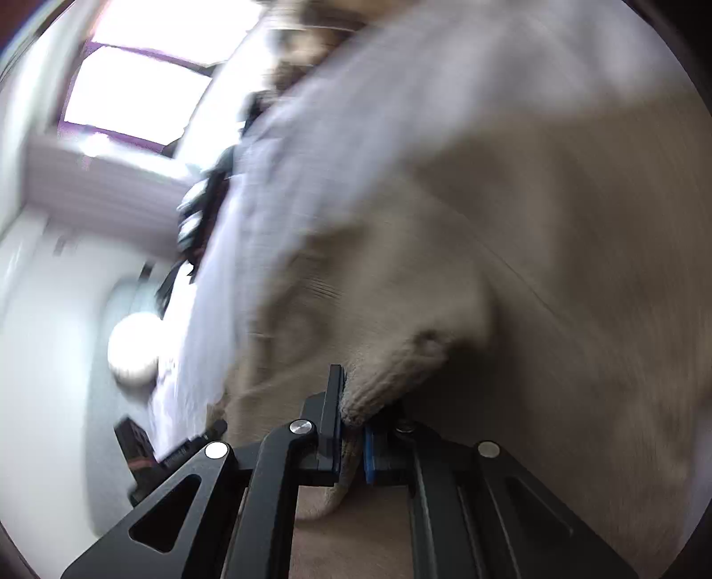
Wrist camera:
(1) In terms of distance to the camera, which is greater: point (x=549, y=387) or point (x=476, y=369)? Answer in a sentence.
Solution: Point (x=476, y=369), it's more distant.
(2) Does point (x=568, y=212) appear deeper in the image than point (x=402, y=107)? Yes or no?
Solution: no
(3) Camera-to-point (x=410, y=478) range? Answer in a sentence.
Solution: It's roughly 0.065m from the lens.
